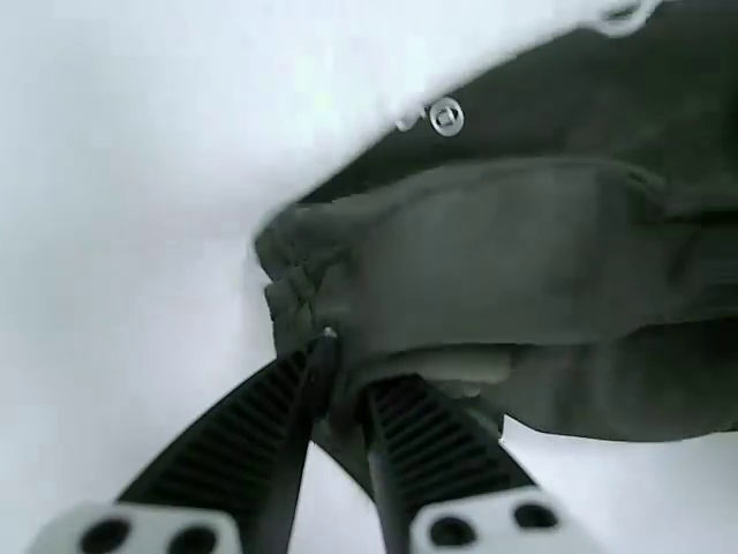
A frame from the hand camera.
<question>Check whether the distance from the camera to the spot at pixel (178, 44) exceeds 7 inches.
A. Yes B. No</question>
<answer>A. Yes</answer>
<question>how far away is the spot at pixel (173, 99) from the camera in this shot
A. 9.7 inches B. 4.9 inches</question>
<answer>A. 9.7 inches</answer>
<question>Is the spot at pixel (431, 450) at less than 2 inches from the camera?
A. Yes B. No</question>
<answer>B. No</answer>
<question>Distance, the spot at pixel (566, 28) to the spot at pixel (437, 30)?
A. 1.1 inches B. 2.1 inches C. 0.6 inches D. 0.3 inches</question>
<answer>B. 2.1 inches</answer>
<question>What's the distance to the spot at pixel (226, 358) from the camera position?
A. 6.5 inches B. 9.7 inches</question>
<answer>B. 9.7 inches</answer>
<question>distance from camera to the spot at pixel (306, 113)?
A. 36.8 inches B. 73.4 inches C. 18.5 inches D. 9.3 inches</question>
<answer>D. 9.3 inches</answer>
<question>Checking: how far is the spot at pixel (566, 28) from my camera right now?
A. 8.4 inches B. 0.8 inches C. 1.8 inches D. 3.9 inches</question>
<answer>A. 8.4 inches</answer>
